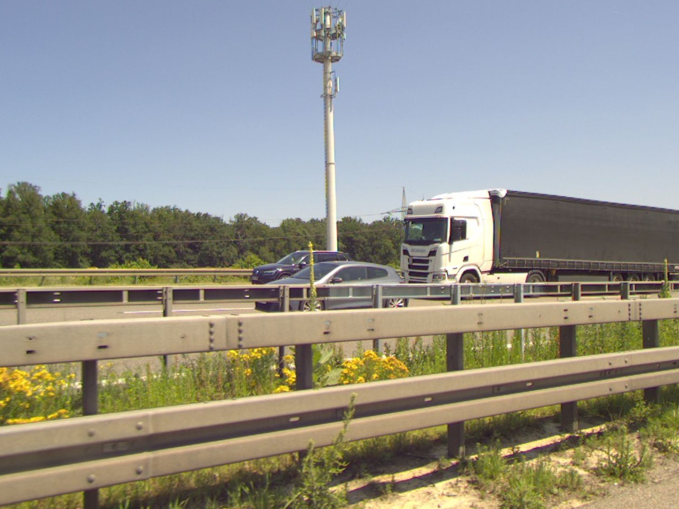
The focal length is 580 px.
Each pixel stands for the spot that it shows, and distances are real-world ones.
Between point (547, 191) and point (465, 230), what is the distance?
15.5ft

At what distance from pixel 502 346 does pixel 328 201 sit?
71.9m

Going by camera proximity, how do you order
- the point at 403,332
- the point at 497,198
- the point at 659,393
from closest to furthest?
1. the point at 403,332
2. the point at 659,393
3. the point at 497,198

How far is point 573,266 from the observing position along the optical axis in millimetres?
26733

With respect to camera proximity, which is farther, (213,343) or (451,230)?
(451,230)

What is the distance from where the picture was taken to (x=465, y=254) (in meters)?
22.1

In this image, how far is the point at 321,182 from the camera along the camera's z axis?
79045 millimetres

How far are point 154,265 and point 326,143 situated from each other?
54275 millimetres

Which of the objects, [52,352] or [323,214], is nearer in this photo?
[52,352]

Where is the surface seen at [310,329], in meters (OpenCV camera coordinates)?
(-0.18, 0.43, 3.47)

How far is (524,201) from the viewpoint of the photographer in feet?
77.5

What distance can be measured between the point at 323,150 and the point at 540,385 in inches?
2977

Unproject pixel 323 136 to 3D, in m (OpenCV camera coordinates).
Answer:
(-2.32, -15.37, 78.37)

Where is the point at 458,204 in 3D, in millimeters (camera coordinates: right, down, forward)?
(4509, -1843, 22607)

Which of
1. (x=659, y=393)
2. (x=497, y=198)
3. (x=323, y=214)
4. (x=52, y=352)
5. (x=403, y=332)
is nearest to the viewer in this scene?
(x=52, y=352)

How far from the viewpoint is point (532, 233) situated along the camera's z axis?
2431cm

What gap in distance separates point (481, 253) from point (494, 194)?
7.65 feet

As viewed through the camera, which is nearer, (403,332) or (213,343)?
(213,343)

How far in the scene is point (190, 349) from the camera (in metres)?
3.02

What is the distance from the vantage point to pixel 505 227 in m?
23.2

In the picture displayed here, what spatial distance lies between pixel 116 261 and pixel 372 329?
29176 millimetres

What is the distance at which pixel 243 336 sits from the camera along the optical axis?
3.24 meters

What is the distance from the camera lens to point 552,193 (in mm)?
24615
